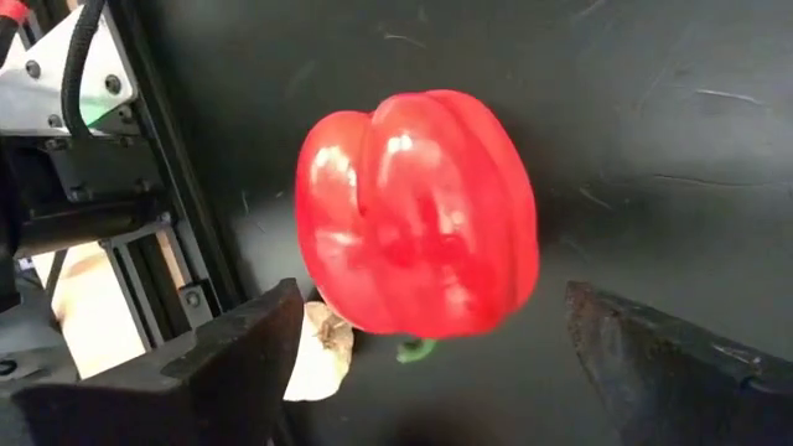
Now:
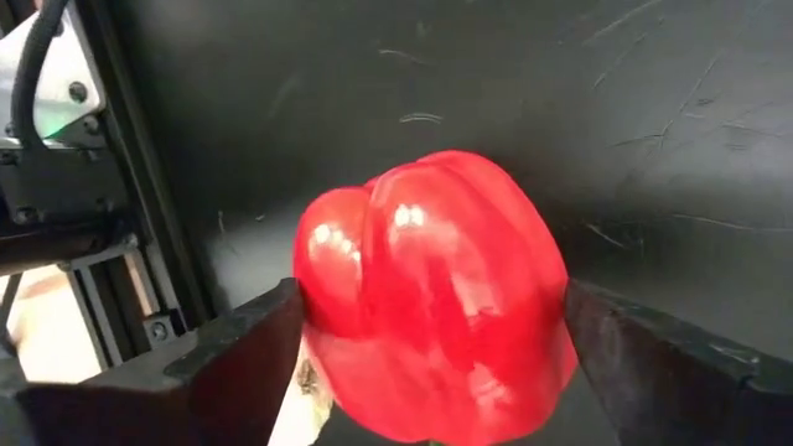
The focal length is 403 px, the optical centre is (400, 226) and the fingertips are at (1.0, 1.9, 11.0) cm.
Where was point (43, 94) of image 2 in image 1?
[84, 88]
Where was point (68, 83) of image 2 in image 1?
[104, 76]
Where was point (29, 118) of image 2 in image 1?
[76, 109]
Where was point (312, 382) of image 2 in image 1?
[331, 337]
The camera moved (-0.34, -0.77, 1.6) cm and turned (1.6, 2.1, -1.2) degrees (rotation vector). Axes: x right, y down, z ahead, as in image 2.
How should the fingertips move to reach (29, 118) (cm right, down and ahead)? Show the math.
Match in image 1: (76, 109)
Lens distortion: small
Corrected for the turn = (76, 109) rotated by (-1.6, -2.1, 1.2) degrees = (56, 111)
Parallax in x = 56 − 29 = 27 px
Pixels from centre = 56 − 400 = -344 px
Depth = (focal length × move right − pixels from centre × move ahead) / parallax = (403 × (-0.34) − (-344) × 1.6) / 27 = (-137.02 − (-550.4)) / 27 = 413.38 / 27 = 15.3 cm
Right of the camera ≈ -14.3 cm
Down from the camera ≈ -4.2 cm
From the fingertips = (right, down, depth) − fingertips = (-14.3, -4.2, 15.3) − (1.0, 1.9, 11.0) = (-15.3, -6.1, 4.3) cm
Would closing now pinch that exact spot? no
